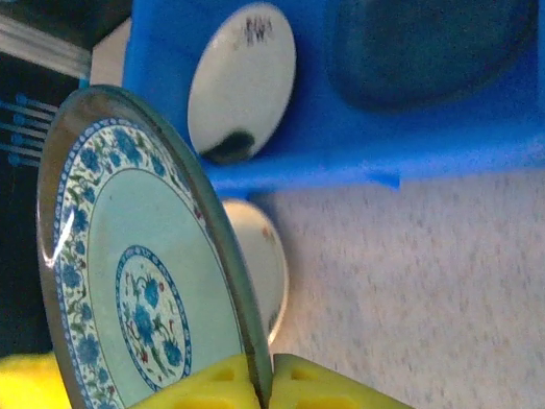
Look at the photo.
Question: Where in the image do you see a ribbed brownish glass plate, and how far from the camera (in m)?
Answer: This photo doesn't show any ribbed brownish glass plate.

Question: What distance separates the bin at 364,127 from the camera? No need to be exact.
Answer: Approximately 0.32 metres

